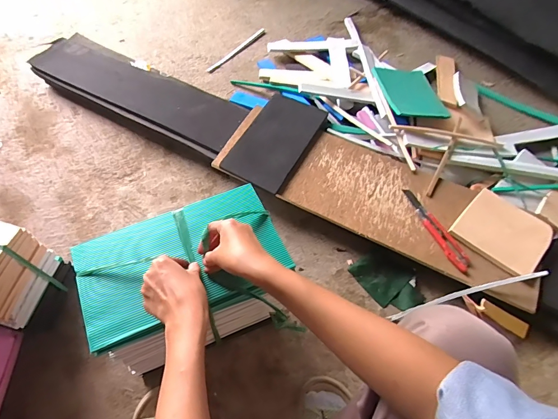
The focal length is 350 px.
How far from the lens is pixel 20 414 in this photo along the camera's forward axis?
56.3 cm

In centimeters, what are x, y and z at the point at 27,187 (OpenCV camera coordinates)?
(-63.8, -5.5, 80.3)

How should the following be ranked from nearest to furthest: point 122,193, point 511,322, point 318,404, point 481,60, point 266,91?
point 318,404 → point 511,322 → point 122,193 → point 266,91 → point 481,60

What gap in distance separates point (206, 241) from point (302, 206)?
1.126ft

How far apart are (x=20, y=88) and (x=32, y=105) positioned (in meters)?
0.10

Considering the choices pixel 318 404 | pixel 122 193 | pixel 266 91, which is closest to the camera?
pixel 318 404

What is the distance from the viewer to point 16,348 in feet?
1.90

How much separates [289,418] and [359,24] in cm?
123.0

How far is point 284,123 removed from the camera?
0.87 metres

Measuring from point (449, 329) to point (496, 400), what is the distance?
0.09 meters

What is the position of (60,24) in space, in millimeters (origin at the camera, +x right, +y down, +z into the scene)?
(-790, -664, 1165)

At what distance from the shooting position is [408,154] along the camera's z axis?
2.801ft

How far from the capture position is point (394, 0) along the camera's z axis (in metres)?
1.28

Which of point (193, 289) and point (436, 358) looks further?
point (193, 289)

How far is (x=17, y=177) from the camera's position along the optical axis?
2.683ft

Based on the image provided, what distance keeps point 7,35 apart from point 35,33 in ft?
0.33

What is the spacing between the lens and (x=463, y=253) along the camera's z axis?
72.0 cm

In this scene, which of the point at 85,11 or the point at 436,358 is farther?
the point at 85,11

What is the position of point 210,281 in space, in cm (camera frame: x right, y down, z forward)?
(-9.5, 9.8, 45.9)

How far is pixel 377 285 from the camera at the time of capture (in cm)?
75.0

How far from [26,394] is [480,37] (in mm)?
1452

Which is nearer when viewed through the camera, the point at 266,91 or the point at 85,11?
the point at 266,91

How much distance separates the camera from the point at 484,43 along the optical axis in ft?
3.66
